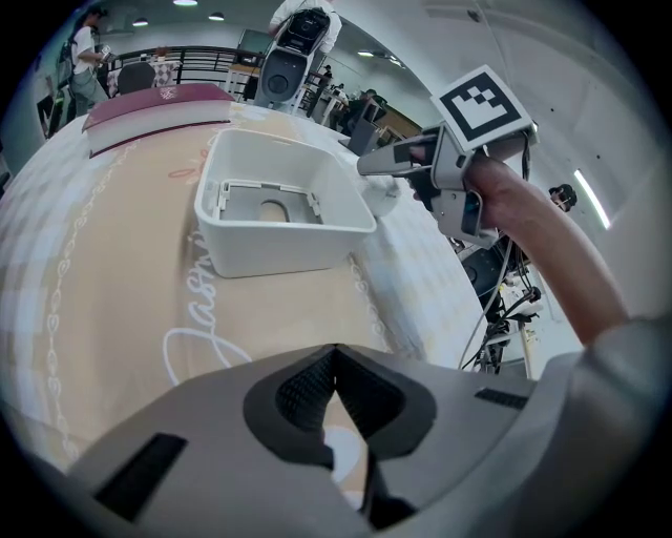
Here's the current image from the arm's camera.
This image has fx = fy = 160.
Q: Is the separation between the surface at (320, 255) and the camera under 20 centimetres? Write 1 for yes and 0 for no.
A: 1
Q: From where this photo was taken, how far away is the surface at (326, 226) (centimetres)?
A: 9.9 centimetres
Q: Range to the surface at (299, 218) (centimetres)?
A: 18.0 centimetres
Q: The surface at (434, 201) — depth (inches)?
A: 6.0 inches
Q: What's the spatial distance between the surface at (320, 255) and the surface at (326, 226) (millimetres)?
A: 38 millimetres
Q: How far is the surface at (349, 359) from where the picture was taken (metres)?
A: 0.087 metres
